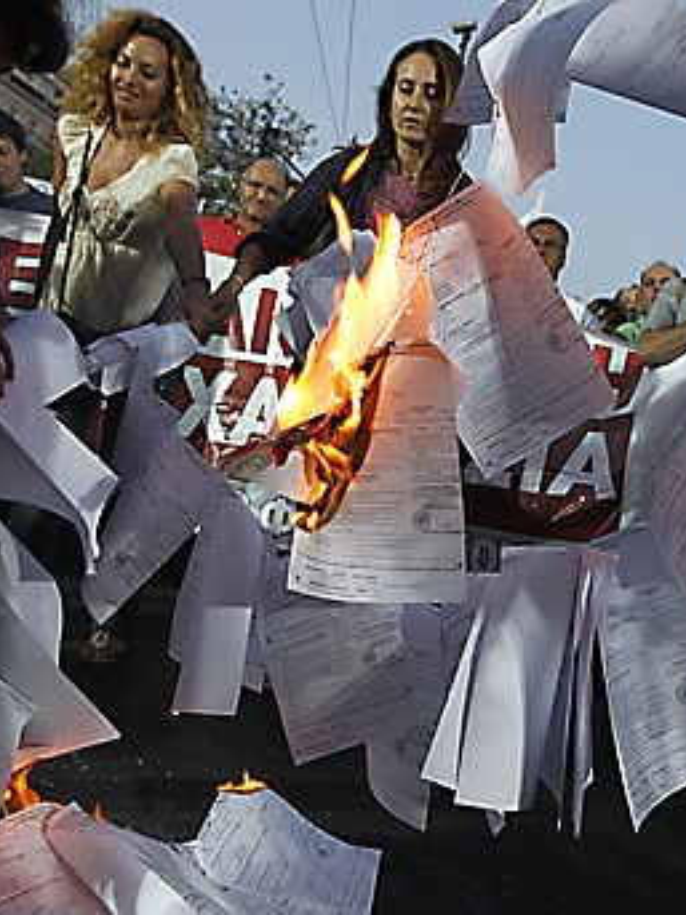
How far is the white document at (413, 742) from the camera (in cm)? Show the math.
Edge pixels: (474, 577), (413, 829)
Physical size: about 28.2 cm
Size in the image = sqrt((474 - 413)^2 + (829 - 577)^2) = 259 px
Focal length: about 1360 px
Depth = focal length * physical size / size in the image = 1360 * 28.2 / 259 = 148.1 cm
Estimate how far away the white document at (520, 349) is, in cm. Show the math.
Edge pixels: (426, 215), (551, 443)
Physical size: about 25.1 cm
Size in the image = sqrt((551 - 426)^2 + (443 - 215)^2) = 260 px
Depth = focal length * physical size / size in the image = 1360 * 25.1 / 260 = 131.3 cm
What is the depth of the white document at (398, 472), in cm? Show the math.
Edge pixels: (392, 347), (392, 604)
Physical size: about 24.7 cm
Size in the image = 604 - 347 = 257 px
Depth = focal length * physical size / size in the image = 1360 * 24.7 / 257 = 130.7 cm
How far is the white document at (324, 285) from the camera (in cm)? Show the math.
Edge pixels: (370, 232), (291, 345)
Physical size: about 14.6 cm
Size in the image = sqrt((370 - 291)^2 + (345 - 232)^2) = 138 px
Depth = focal length * physical size / size in the image = 1360 * 14.6 / 138 = 143.9 cm
